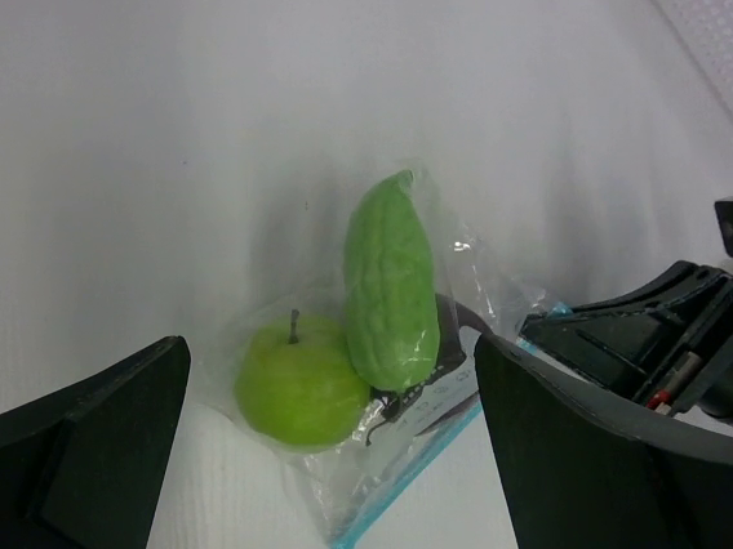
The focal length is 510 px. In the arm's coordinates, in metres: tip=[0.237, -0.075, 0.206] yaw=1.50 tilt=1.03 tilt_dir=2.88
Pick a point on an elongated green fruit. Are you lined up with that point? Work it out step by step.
Elongated green fruit: pixel (392, 334)
Spot straight below the gripper: (260, 348)
Error right in the image ≈ 0.059 m
Error up in the image ≈ 0.007 m
Image right, in the arm's axes = (cos(yaw), sin(yaw)) = (cos(1.50), sin(1.50)) = (0.071, 0.997)
Image up, in the arm's axes = (-sin(yaw), cos(yaw)) = (-0.997, 0.071)
Move = error right × image right + error up × image up = 0.059 × (0.071, 0.997) + 0.007 × (-0.997, 0.071) = (-0.003, 0.059) m
Target = tip + move = (0.237, -0.075) + (-0.003, 0.059) = (0.234, -0.016) m
Distance to move = √((-0.003)² + 0.059²) = 0.059 m
Lined up (within 0.02 m)? 0.059 ≥ 0.02, so no
